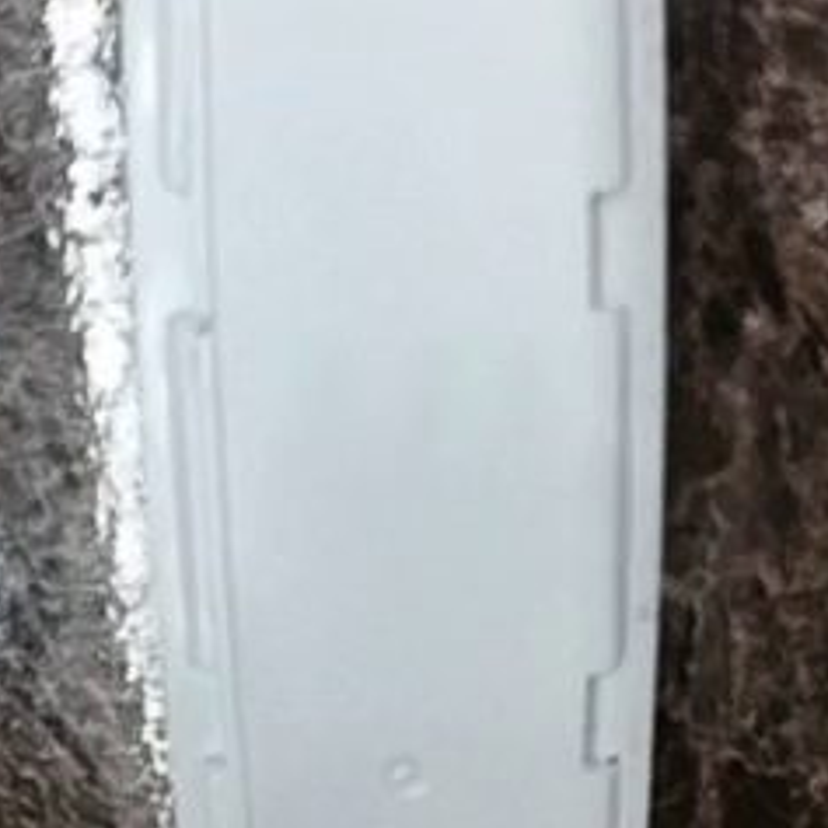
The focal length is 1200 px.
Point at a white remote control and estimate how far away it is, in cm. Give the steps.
Pixel: (396, 410)
Endpoints: (144, 443), (662, 443)
Size in pixels = 662 − 144 = 518 px
Real size ≈ 2.9 cm
Depth = focal length × real size ÷ size in pixels = 1200 × 2.9 ÷ 518 = 6.7 cm
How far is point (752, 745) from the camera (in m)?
0.091
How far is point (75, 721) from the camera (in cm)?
9.2
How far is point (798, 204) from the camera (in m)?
0.082
